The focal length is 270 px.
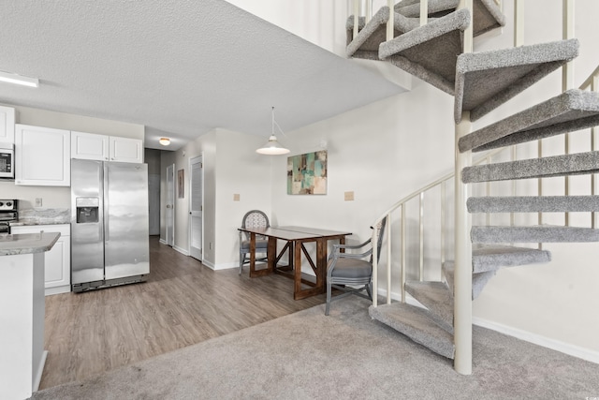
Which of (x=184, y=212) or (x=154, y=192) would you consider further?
(x=154, y=192)

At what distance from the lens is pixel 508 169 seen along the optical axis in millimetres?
1313

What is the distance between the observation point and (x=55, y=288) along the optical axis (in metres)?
3.39

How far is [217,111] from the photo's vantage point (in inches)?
146

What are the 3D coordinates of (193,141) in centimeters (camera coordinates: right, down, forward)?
(-223, -122, 558)

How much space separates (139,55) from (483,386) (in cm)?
354

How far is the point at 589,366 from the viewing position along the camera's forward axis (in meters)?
1.87

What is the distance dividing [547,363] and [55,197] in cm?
559

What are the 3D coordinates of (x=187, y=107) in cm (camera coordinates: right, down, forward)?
(-149, -123, 353)

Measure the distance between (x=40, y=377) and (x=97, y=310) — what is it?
1.20m

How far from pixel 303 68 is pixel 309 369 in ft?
8.16

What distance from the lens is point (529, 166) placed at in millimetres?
1254

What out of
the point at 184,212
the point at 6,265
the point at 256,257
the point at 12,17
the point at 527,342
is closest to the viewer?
the point at 6,265

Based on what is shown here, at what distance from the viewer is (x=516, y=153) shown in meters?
2.26

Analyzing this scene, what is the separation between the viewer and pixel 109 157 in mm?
3791

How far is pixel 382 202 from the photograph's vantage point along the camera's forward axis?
3307 millimetres

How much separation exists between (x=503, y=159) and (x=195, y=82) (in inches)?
120

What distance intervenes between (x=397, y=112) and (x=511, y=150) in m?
1.25

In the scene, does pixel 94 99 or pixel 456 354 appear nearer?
pixel 456 354

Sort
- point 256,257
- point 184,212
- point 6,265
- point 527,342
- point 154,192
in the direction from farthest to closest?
point 154,192, point 184,212, point 256,257, point 527,342, point 6,265

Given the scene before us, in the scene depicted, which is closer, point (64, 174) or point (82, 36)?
point (82, 36)

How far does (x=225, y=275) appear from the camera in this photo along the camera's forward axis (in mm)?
4195

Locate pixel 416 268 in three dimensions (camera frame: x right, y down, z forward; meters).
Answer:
(1.32, 0.77, 3.01)
